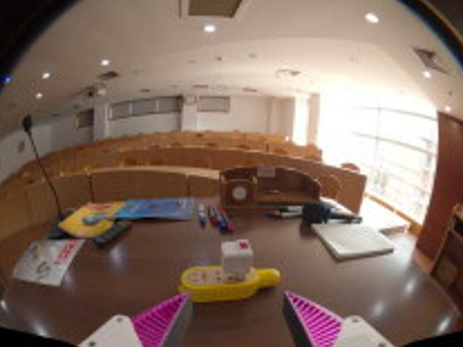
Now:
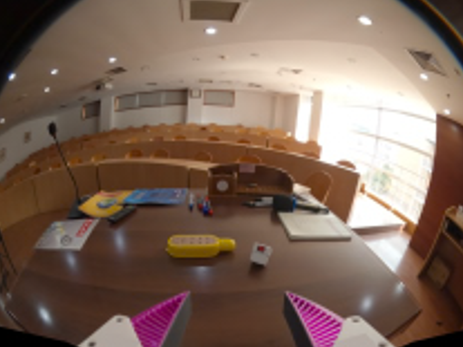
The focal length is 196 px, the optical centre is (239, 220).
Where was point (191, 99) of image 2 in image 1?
[186, 106]
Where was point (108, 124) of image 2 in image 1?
[102, 133]
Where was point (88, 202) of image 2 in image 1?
[72, 217]
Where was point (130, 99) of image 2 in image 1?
[124, 108]
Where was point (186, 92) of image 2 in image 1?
[181, 99]
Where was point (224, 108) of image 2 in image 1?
[220, 114]
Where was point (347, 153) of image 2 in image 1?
[348, 155]
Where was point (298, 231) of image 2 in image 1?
[344, 248]
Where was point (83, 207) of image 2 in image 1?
[66, 223]
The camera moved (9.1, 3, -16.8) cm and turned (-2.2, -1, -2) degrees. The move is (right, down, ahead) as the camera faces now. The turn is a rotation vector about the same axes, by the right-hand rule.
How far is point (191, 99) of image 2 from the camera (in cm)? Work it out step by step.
In image 1: (186, 106)
Lens distortion: too large to triangulate
Estimated depth: about 589.9 cm
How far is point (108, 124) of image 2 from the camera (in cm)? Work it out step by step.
In image 1: (102, 133)
Lens distortion: too large to triangulate
Estimated depth: about 562.0 cm
